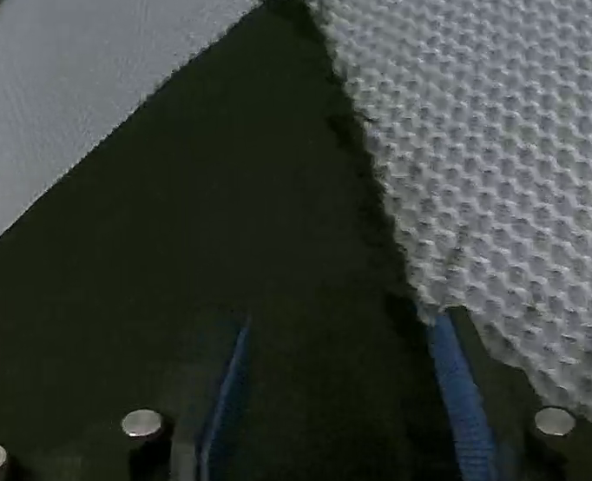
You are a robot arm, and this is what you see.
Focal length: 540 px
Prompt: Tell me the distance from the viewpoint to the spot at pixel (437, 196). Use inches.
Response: 5.5 inches

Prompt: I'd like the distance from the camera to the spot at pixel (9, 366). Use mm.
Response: 254 millimetres

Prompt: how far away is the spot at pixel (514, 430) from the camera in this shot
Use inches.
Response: 3.0 inches

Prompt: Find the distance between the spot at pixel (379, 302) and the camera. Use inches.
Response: 5.5 inches

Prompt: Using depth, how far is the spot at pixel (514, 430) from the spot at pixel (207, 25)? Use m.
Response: 0.206 metres

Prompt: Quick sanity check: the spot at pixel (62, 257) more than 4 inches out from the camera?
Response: yes

